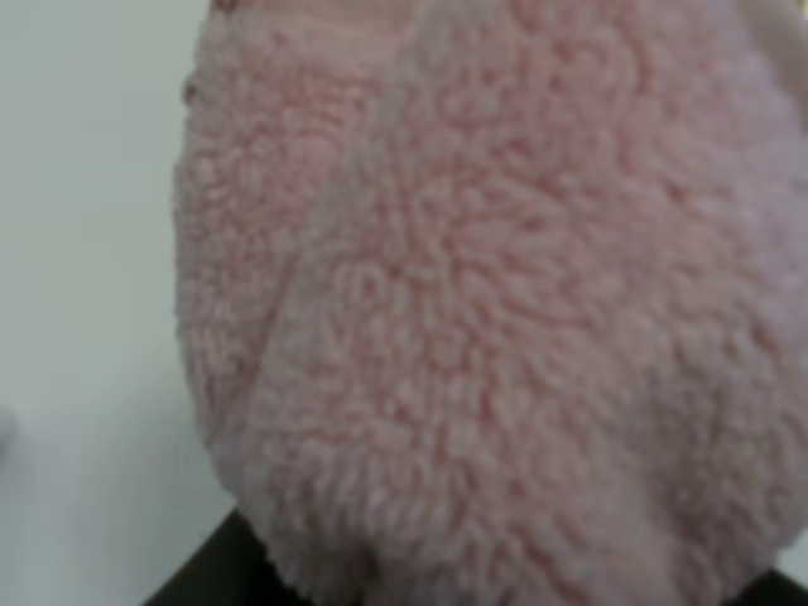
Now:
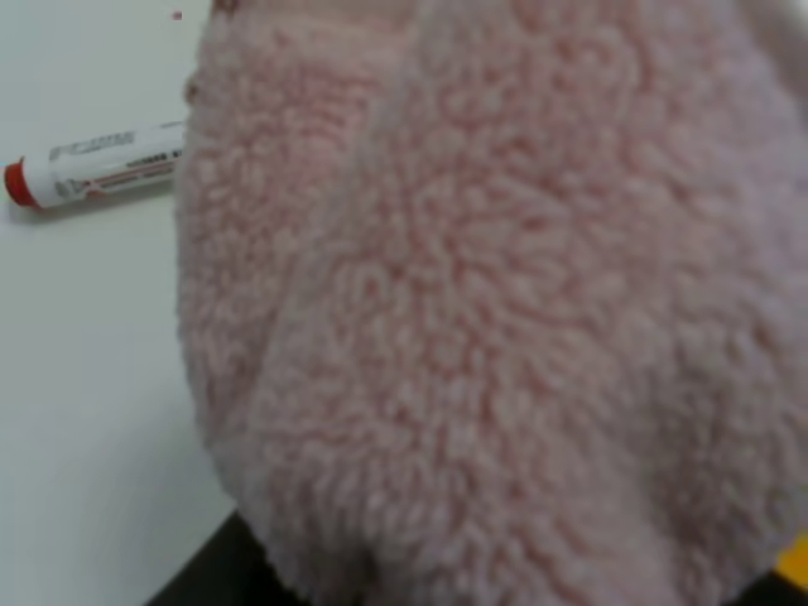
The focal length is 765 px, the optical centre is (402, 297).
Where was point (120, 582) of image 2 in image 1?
out of view
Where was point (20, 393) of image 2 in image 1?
out of view
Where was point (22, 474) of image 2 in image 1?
out of view
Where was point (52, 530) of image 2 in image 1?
out of view
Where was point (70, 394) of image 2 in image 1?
out of view
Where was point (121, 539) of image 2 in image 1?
out of view
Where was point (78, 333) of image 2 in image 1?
out of view
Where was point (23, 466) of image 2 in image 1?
out of view
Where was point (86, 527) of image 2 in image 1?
out of view
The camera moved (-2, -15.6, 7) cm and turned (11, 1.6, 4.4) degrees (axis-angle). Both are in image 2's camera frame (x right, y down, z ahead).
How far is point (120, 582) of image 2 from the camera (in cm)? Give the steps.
Match in image 1: out of view, so can't triangulate
Estimated depth: about 17.9 cm
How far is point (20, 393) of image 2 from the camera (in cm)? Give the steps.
Match in image 1: out of view, so can't triangulate
Estimated depth: about 19.5 cm
